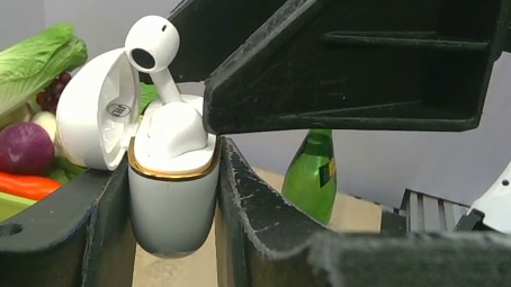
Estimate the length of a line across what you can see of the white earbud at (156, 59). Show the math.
True size ~ 1.3 cm
Endpoints: (130, 60), (174, 59)
Size in pixels = sqrt((174 - 130)**2 + (60 - 59)**2) = 44 px
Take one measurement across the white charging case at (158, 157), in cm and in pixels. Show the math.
True size ~ 5.1 cm
Endpoints: (82, 67), (212, 221)
Size in pixels = sqrt((212 - 82)**2 + (221 - 67)**2) = 202 px
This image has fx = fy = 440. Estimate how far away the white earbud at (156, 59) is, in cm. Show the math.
Distance = focal length * true size / size in pixels = 440 * 1.3 / 44 = 13.0 cm
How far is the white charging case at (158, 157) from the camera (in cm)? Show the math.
Distance = focal length * true size / size in pixels = 440 * 5.1 / 202 = 11.1 cm
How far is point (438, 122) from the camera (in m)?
0.12
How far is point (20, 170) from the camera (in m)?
0.54
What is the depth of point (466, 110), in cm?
12.3
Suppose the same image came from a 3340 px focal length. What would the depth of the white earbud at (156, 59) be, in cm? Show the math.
Distance = focal length * true size / size in pixels = 3340 * 1.3 / 44 = 98.7 cm
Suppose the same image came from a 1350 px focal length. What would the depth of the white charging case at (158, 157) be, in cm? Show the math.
Distance = focal length * true size / size in pixels = 1350 * 5.1 / 202 = 34.1 cm
